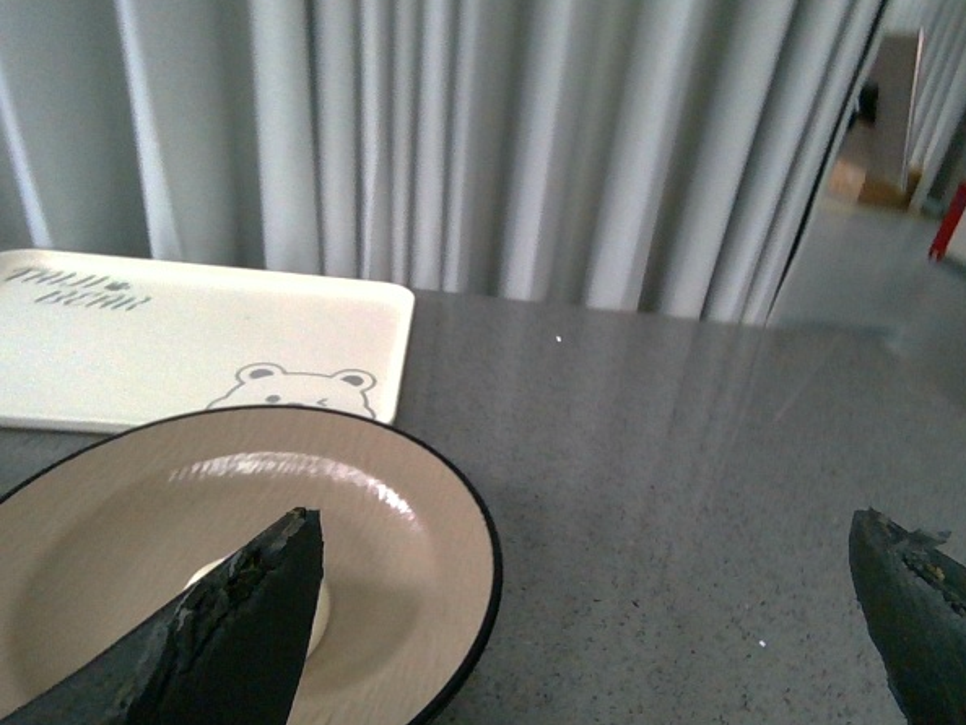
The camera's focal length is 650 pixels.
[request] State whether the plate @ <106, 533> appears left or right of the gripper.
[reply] Left.
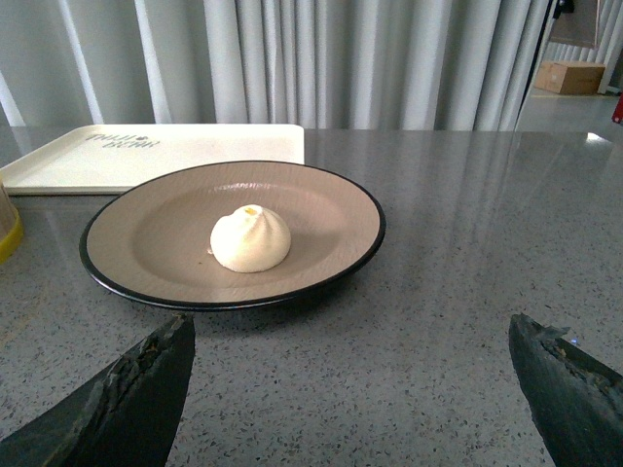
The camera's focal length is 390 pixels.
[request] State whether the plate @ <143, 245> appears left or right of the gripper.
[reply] Left.
